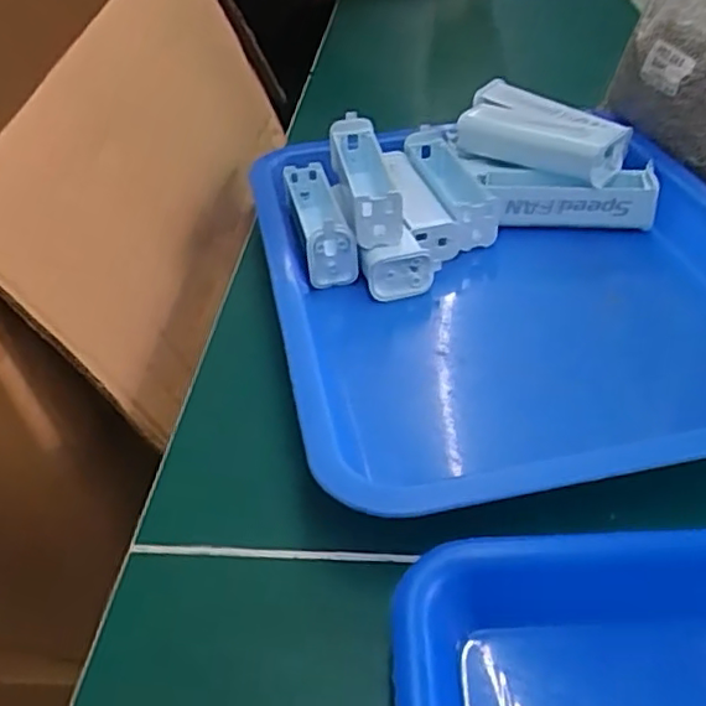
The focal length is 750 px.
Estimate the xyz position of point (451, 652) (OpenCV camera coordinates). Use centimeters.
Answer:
(3.3, 10.0, 24.8)

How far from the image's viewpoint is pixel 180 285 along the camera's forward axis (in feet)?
1.43

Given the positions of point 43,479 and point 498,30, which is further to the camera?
point 498,30

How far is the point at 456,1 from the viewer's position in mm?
967

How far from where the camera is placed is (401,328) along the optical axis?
0.41 meters

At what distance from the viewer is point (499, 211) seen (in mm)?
457

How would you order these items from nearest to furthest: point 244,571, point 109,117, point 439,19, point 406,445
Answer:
point 244,571 → point 406,445 → point 109,117 → point 439,19

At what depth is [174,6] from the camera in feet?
1.48

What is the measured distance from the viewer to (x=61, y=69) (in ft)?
1.22

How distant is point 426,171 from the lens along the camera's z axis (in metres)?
0.51

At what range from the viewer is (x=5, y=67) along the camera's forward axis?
88.9 centimetres

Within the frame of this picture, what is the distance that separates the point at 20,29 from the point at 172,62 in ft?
1.77

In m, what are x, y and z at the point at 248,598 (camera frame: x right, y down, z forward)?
(-0.041, 0.095, 0.289)

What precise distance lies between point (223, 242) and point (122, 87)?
11.9 cm

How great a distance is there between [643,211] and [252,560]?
317 millimetres

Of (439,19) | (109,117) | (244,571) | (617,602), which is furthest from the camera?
(439,19)

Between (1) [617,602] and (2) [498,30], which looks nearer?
(1) [617,602]

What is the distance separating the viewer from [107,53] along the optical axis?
1.298ft

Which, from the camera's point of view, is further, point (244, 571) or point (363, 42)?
point (363, 42)

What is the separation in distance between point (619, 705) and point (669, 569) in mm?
50

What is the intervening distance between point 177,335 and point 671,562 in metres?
0.27

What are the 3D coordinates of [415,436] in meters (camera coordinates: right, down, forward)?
(0.029, 0.039, 0.346)

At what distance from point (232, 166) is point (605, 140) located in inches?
9.61
